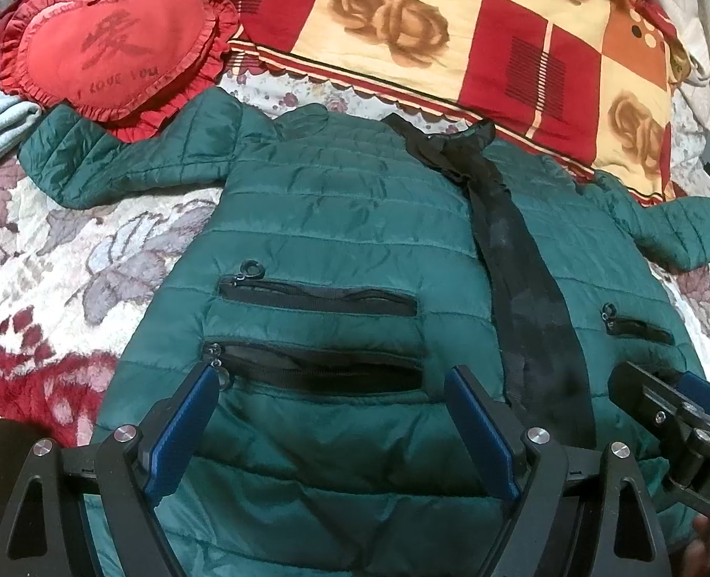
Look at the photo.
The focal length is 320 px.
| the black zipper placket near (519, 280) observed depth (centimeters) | 19.9 |
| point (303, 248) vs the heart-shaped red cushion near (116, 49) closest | point (303, 248) |
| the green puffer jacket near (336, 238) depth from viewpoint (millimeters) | 207 |
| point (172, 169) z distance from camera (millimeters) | 254 |
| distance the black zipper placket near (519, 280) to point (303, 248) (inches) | 5.7 |
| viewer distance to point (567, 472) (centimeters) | 5.7 |
